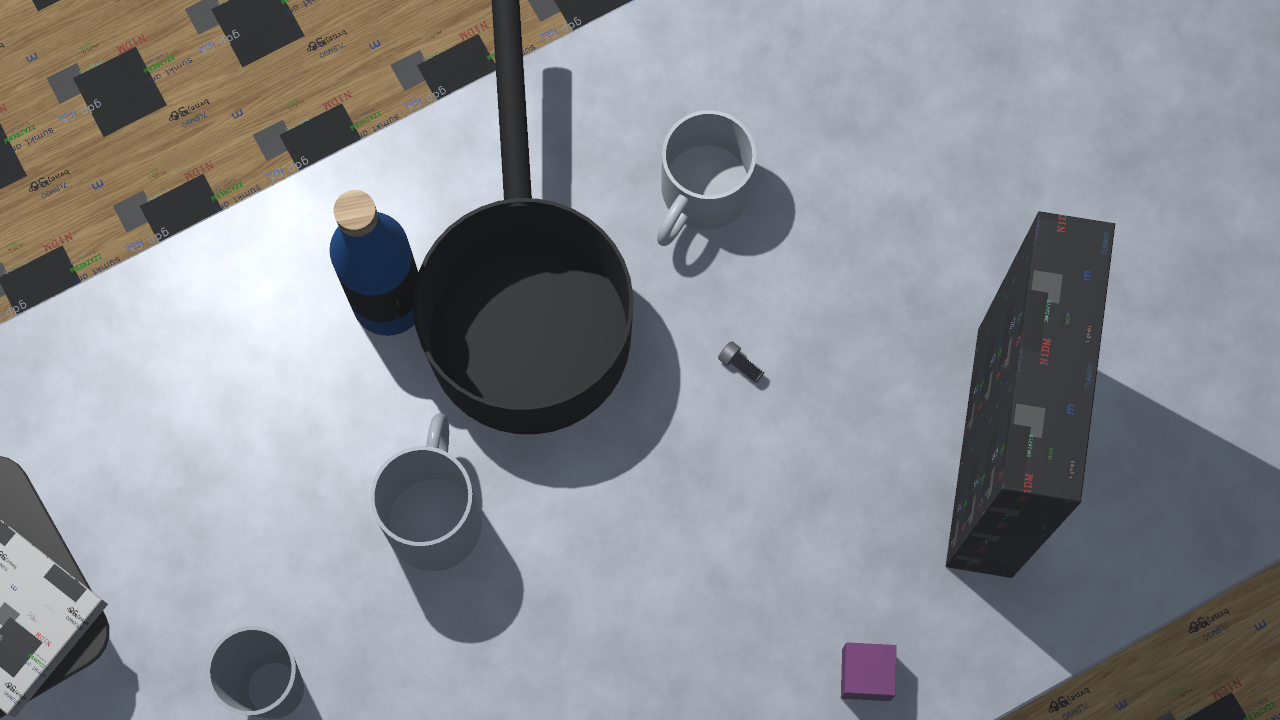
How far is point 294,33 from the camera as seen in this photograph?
2.626m

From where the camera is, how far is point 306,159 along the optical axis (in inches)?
101.89

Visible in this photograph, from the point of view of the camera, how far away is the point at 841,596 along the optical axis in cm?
184.2

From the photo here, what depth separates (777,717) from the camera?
1.817 metres

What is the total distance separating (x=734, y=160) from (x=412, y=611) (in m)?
0.453

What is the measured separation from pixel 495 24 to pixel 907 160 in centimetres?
36.1

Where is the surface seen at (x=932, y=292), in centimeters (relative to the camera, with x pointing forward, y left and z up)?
(190.5, -23.8, 5.5)

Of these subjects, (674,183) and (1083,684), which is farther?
(1083,684)

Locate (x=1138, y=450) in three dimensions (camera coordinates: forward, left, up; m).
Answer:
(1.871, -0.398, -0.072)

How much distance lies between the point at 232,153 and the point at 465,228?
0.822m

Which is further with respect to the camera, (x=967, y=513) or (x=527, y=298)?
(x=527, y=298)

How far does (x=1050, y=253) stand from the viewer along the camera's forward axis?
159.7cm

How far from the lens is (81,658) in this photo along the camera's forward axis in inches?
68.97

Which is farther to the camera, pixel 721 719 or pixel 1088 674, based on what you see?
pixel 1088 674

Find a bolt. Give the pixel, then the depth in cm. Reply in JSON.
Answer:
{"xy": [739, 361], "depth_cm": 187.7}

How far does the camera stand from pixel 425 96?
2.607m

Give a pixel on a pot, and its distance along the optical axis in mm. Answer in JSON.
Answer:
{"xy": [523, 289], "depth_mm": 1902}

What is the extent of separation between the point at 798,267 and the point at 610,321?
0.160m

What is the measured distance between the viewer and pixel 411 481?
6.068 feet
